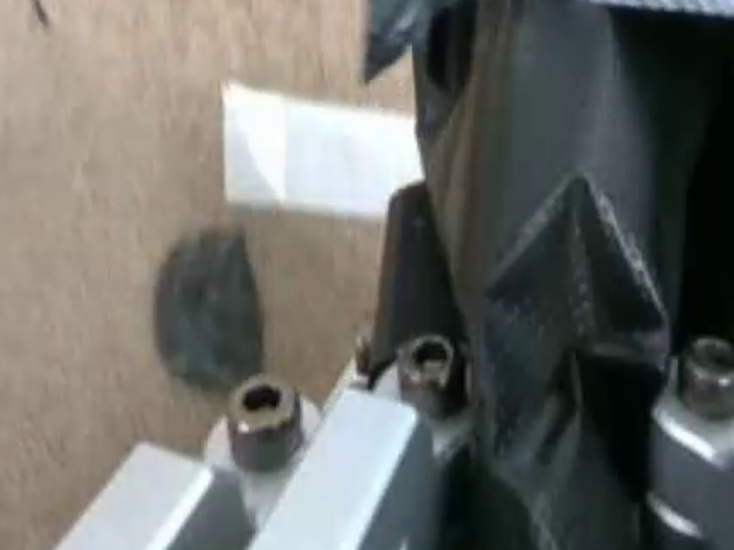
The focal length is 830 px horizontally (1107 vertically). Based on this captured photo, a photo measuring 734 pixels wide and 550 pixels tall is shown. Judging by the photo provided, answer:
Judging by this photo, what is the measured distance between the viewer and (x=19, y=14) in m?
0.400

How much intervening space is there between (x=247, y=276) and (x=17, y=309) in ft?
0.312

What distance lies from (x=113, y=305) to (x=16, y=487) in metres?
0.066

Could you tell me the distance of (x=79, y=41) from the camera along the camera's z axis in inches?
15.98

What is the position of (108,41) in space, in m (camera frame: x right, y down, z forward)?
(-0.125, -0.085, 0.411)

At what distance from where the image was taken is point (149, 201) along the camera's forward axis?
0.390m

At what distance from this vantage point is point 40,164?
0.380 meters

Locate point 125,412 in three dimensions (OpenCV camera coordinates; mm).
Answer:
(-98, 41, 356)

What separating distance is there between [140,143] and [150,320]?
68 millimetres

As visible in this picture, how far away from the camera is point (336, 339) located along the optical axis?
1.305 ft

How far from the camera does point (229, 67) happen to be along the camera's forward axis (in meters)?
0.430

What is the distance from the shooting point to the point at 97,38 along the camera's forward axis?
1.344 ft

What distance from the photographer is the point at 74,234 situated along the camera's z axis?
0.373m

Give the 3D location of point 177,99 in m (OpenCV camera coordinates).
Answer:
(-0.091, -0.065, 0.413)

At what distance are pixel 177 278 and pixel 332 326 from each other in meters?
0.072

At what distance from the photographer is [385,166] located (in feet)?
1.447
